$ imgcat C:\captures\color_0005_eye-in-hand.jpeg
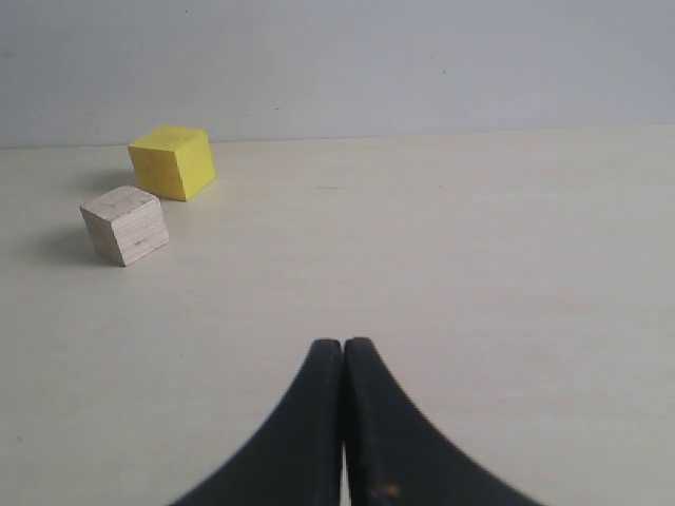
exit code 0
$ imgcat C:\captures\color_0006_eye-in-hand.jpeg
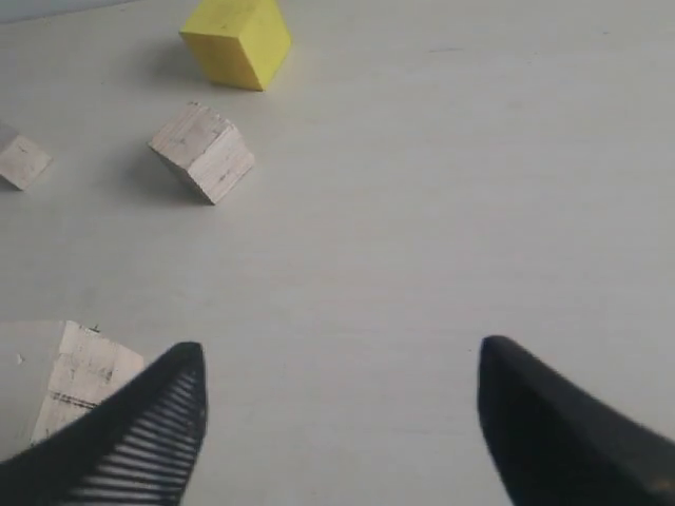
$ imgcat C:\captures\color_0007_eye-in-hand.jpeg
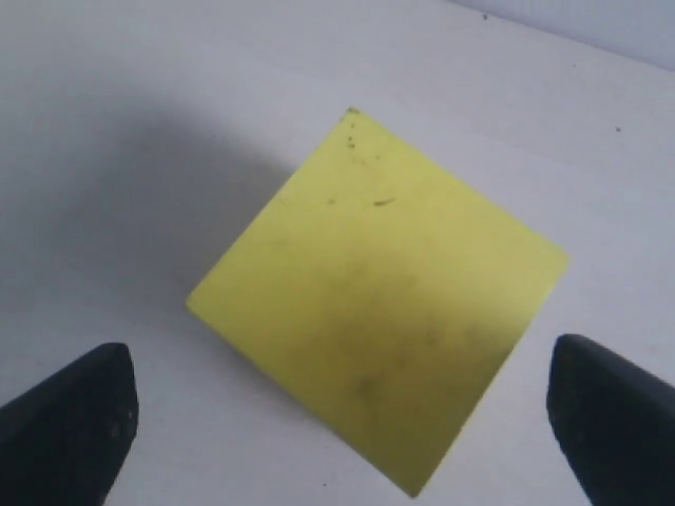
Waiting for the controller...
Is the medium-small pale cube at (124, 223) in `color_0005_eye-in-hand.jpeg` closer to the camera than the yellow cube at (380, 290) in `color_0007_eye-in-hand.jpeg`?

No

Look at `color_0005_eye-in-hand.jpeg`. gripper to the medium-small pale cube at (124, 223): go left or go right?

Left

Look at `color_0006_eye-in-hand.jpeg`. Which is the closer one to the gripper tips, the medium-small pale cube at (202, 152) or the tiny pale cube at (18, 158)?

The medium-small pale cube

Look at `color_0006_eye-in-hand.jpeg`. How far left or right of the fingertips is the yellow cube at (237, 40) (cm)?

7.5 centimetres to the left

